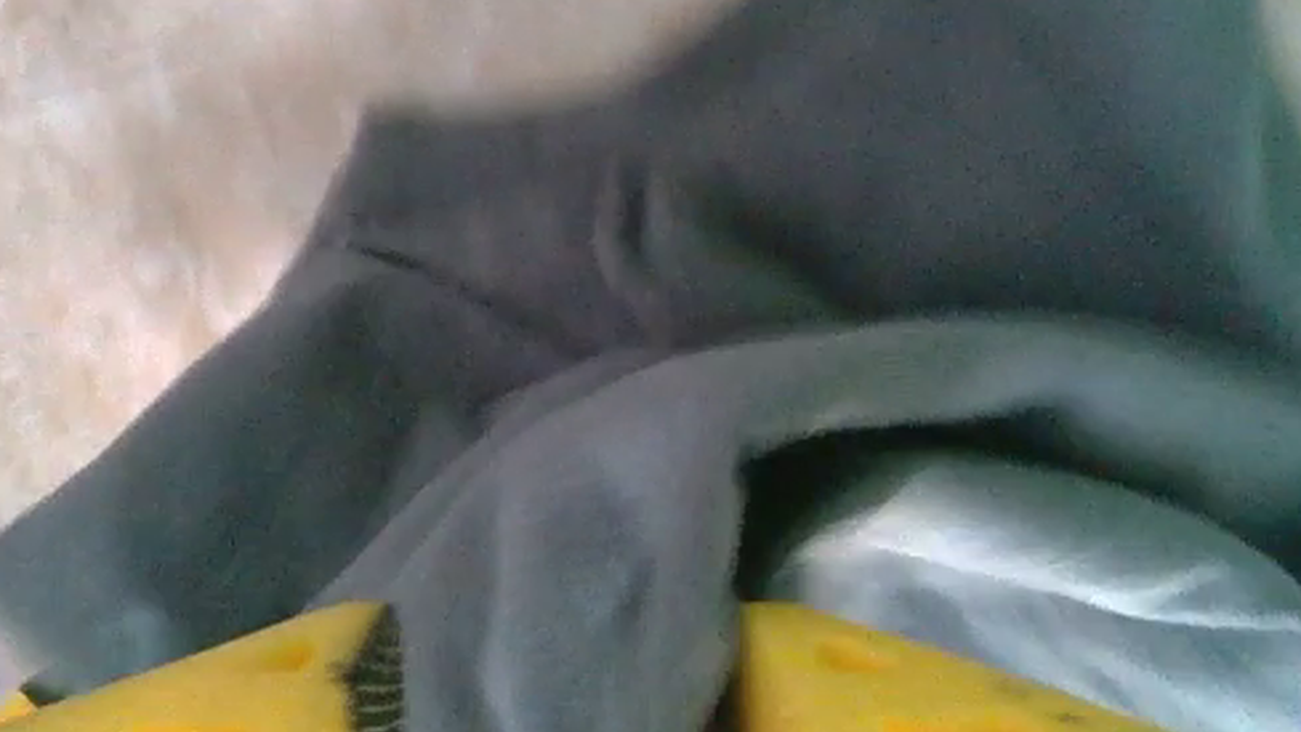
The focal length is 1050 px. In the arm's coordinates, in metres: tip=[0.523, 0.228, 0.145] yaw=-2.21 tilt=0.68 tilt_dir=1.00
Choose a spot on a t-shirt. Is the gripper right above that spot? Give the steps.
T-shirt: at (905, 198)
Where the gripper would land: (993, 214)
Offset right in the image ≈ -0.015 m
Offset up in the image ≈ -0.002 m
Image right, in the arm's axes = (cos(yaw), sin(yaw)) = (cos(-2.21), sin(-2.21)) = (-0.597, -0.803)
Image up, in the arm's axes = (-sin(yaw), cos(yaw)) = (0.803, -0.597)
Move = offset right × image right + offset up × image up = -0.015 × (-0.597, -0.803) + (-0.002) × (0.803, -0.597) = (0.007, 0.013) m
New position = tip + move = (0.523, 0.228) + (0.007, 0.013) = (0.530, 0.241) m
Length of the move = √(0.007² + 0.013²) = 0.015 m
Lined up (within 0.02 m)? 0.015 < 0.02, so yes
